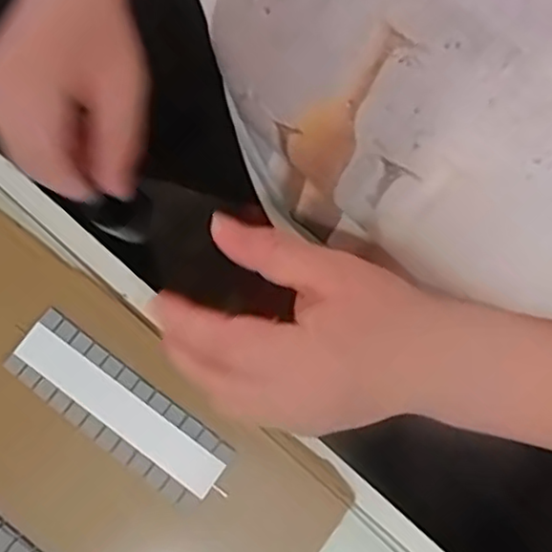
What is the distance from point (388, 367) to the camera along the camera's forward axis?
0.297 metres

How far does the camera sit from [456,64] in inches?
10.10

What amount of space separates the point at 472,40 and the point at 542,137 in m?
0.043

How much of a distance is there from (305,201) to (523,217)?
14.8 centimetres

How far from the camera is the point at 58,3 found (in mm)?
340

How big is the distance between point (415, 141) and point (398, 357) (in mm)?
92

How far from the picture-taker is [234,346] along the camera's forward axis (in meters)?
0.292

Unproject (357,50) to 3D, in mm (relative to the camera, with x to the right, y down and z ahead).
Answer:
(33, -93, 279)

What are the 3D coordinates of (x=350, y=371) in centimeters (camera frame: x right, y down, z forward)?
(3.2, 4.1, 29.4)

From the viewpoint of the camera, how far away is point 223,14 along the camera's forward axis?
0.320 metres

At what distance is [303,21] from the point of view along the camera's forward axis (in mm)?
287

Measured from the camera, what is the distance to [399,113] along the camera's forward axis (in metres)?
0.284

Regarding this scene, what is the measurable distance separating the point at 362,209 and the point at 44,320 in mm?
178

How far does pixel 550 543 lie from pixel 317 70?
1.397 ft

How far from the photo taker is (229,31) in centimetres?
32.1

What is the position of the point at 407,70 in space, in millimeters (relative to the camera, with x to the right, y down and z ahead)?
(52, -82, 271)

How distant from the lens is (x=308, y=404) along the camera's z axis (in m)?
0.296

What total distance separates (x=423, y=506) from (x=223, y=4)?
427 millimetres
